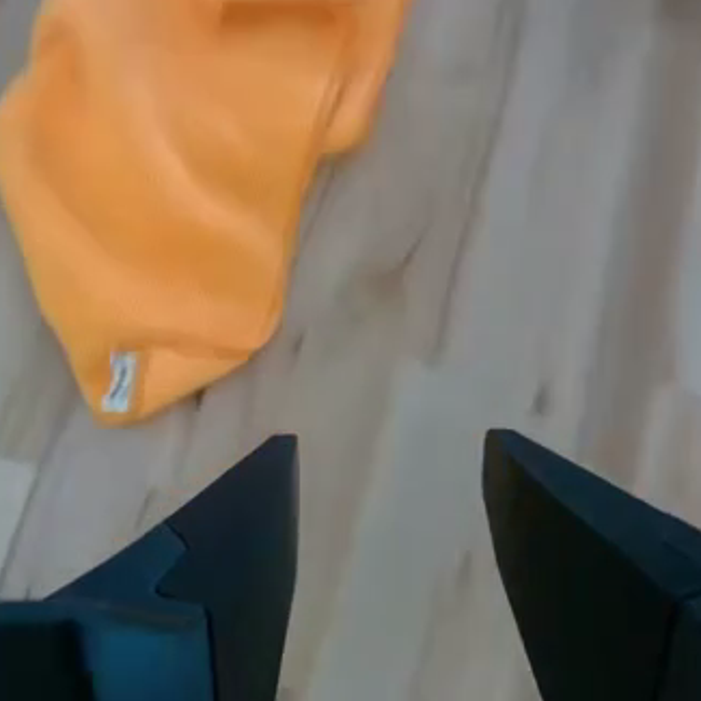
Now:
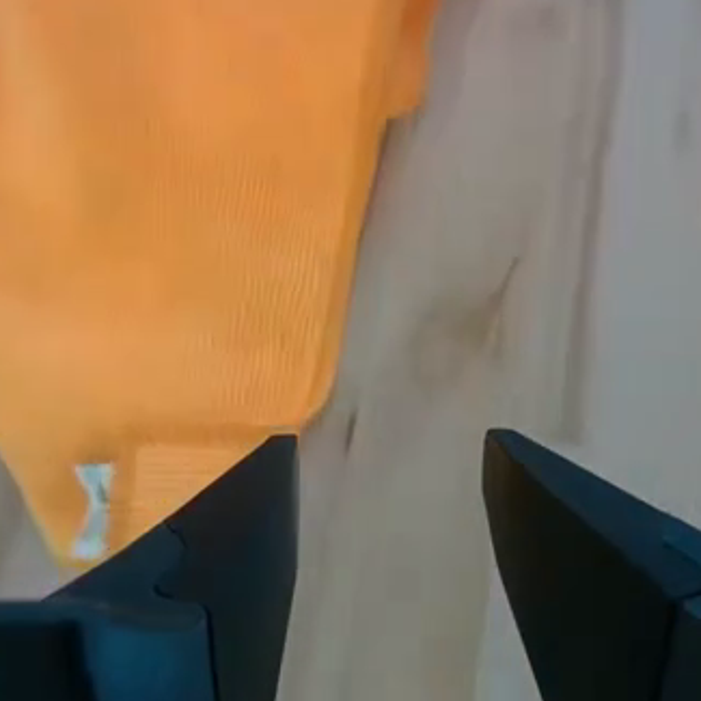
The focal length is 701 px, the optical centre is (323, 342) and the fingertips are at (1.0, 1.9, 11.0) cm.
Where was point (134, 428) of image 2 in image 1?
[149, 336]
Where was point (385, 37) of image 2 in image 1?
[335, 93]
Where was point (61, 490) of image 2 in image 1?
[98, 370]
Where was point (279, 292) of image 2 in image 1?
[248, 252]
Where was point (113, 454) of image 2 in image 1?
[135, 348]
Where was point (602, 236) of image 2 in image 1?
[475, 232]
